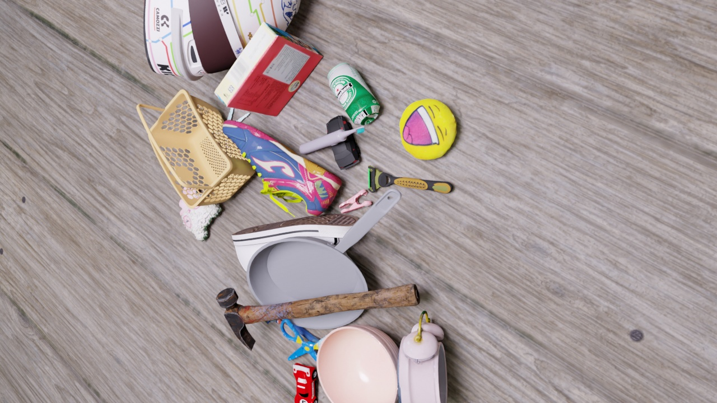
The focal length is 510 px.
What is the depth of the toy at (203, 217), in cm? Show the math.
Endpoints: (179, 211), (221, 211)
Actual size ≈ 8.2 cm
Apparent size = 221 − 179 = 42 px
Depth = focal length × actual size ÷ apparent size = 510 × 8.2 ÷ 42 = 99.6 cm
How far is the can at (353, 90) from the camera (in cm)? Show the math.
Endpoints: (334, 66), (372, 122)
Actual size ≈ 11.1 cm
Apparent size = √((372 − 334)² + (122 − 66)²) = 68 px
Depth = focal length × actual size ÷ apparent size = 510 × 11.1 ÷ 68 = 83.2 cm
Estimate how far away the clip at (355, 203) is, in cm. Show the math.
Endpoints: (341, 212), (371, 200)
Actual size ≈ 5.5 cm
Apparent size = √((371 − 341)² + (212 − 200)²) = 32 px
Depth = focal length × actual size ÷ apparent size = 510 × 5.5 ÷ 32 = 87.7 cm
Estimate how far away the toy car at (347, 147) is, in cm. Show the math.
Endpoints: (335, 116), (351, 167)
Actual size ≈ 8.9 cm
Apparent size = √((351 − 335)² + (167 − 116)²) = 53 px
Depth = focal length × actual size ÷ apparent size = 510 × 8.9 ÷ 53 = 85.6 cm
